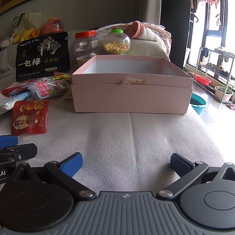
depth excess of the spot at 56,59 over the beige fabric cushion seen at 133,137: 0.237 metres.
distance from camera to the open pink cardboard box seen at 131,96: 0.210 metres.
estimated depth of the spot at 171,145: 0.165 metres.
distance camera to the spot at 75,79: 0.199 metres.
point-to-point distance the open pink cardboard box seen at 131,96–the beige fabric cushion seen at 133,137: 0.068 metres.
